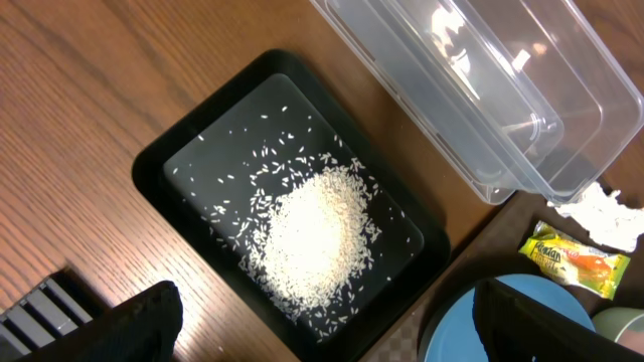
Report the distance the black tray at (x=202, y=152) lies ahead of the fingertips along the gripper's heading. (Unit: cm) Answer in JSON.
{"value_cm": 23.5}
Tell me which way, left or right, the TCP should go for the black tray at (x=202, y=152). Answer in JSON.
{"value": "left"}
